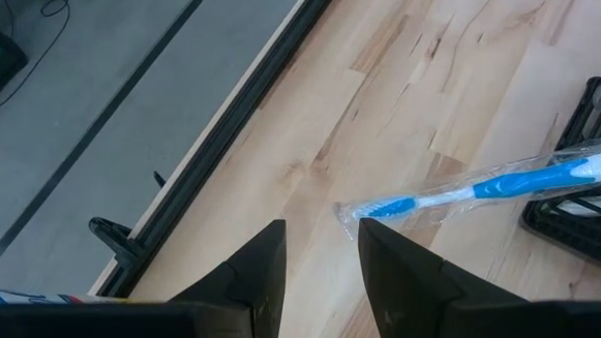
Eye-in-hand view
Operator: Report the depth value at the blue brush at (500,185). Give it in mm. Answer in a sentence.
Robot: Along the camera's viewing axis, the blue brush at (500,185) is 173 mm out.
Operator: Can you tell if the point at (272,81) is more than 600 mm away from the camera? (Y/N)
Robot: N
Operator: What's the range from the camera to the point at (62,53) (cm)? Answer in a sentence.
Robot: The camera is separated from the point at (62,53) by 212.9 cm.
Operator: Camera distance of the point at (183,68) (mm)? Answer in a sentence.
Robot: The estimated depth of the point at (183,68) from the camera is 1761 mm.
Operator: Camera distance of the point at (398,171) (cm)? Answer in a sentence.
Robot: The camera sees the point at (398,171) at a depth of 31.4 cm.
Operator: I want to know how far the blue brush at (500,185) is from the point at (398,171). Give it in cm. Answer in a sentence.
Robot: The blue brush at (500,185) and the point at (398,171) are 14.2 cm apart.
